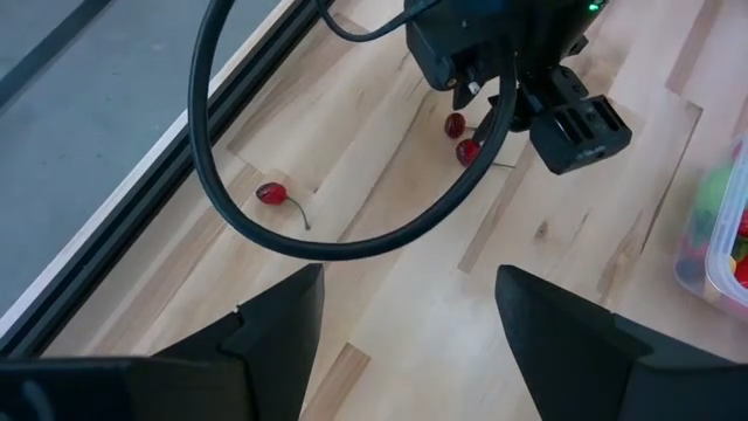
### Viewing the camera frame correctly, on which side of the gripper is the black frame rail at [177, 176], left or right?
left

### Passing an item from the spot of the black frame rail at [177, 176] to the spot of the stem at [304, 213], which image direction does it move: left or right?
right

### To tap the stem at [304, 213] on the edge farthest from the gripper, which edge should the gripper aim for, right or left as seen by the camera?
left

